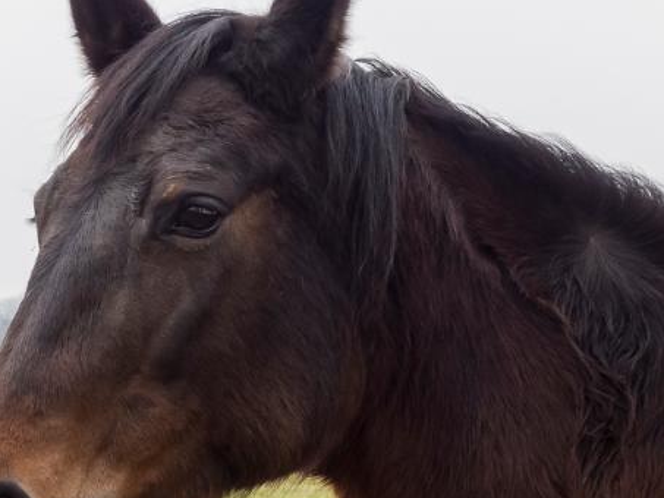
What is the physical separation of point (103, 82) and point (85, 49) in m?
0.36

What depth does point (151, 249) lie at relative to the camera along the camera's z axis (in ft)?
8.91

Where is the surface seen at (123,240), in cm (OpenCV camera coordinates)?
(-55, -2, 269)

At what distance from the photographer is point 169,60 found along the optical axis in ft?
9.81

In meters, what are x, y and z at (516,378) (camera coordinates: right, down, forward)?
(0.52, 0.37, 2.96)

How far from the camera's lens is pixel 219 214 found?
2.78m

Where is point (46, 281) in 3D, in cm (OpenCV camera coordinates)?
(-75, 9, 268)

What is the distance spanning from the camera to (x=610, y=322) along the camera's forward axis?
10.0ft

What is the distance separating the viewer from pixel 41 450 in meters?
2.48

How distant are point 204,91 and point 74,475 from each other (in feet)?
3.76

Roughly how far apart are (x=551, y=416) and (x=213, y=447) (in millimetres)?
952

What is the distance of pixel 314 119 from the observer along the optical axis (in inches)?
120

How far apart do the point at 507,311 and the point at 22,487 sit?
4.79ft

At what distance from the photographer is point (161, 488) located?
2793 millimetres

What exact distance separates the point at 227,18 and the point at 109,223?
80 cm

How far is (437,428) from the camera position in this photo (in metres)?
2.95

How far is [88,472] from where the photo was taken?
2584 mm

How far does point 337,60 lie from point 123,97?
0.63 m
